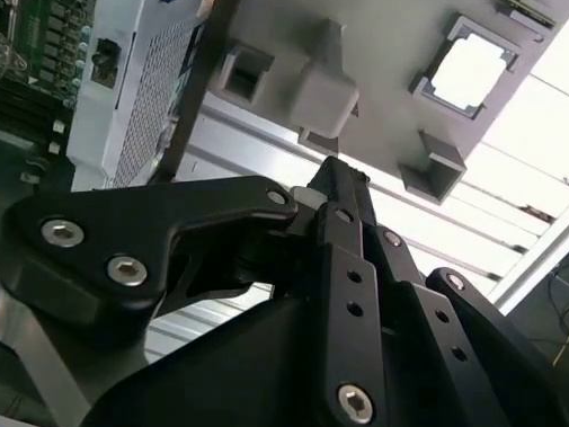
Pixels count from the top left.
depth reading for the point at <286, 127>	36.8 centimetres
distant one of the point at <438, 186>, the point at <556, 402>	The point at <438, 186>
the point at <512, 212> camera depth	39.6 centimetres
